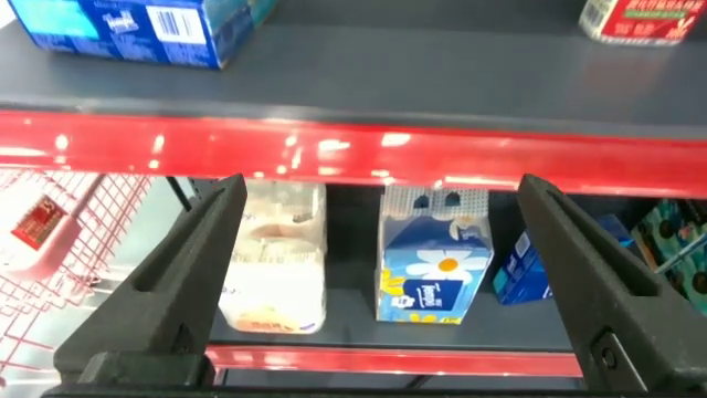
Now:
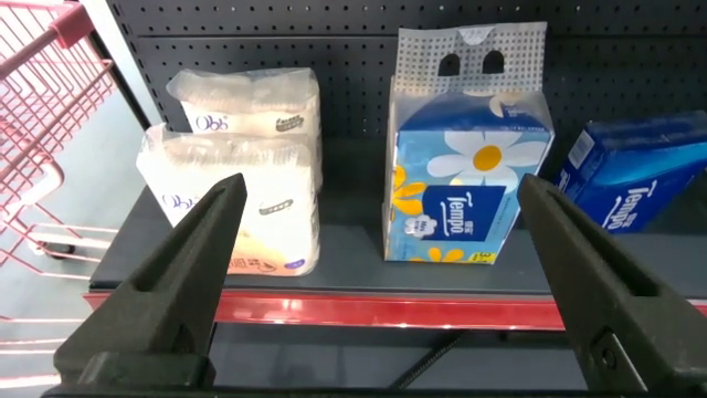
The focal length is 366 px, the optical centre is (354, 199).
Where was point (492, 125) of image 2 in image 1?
[450, 245]
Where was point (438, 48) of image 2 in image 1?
[412, 193]
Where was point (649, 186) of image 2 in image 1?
hidden
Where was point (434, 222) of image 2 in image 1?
[413, 299]
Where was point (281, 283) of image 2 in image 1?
[296, 339]
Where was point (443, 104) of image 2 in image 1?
[417, 228]
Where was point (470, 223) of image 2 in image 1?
[439, 300]
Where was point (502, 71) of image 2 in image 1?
[459, 204]
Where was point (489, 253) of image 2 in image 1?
[456, 318]
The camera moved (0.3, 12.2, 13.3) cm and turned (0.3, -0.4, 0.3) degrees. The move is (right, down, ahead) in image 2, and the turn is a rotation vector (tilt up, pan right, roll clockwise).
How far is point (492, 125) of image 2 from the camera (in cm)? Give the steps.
Match in image 1: (450, 245)
Lens distortion: small
Corrected for the turn = (450, 245) rotated by (-0.3, 0.4, -0.3) degrees = (453, 247)
Disparity in y = 247 - 125 = 122 px
Pixels from centre = 247 - 199 = 48 px
Depth = (focal length * move down - pixels from centre * move ahead) / disparity = (366 * 12.2 - 48 * 13.3) / 122 = (4465.2 - 638.4) / 122 = 3826.8 / 122 = 31.4 cm
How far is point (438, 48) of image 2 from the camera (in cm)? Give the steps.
Match in image 1: (412, 193)
Lens distortion: small
Corrected for the turn = (412, 193) rotated by (-0.3, 0.4, -0.3) degrees = (415, 195)
Disparity in y = 195 - 48 = 147 px
Pixels from centre = 195 - 199 = -4 px
Depth = (focal length * move down - pixels from centre * move ahead) / disparity = (366 * 12.2 - (-4) * 13.3) / 147 = (4465.2 - (-53.2)) / 147 = 4518.4 / 147 = 30.7 cm
